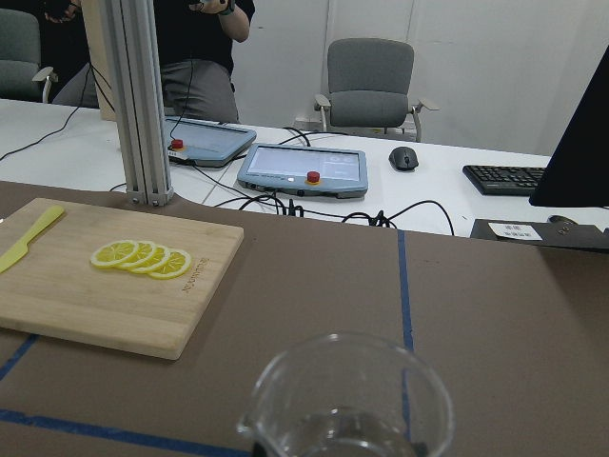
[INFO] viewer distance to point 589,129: 24.9 inches.
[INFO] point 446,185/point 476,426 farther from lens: Point 446,185.
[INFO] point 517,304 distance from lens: 22.0 inches.
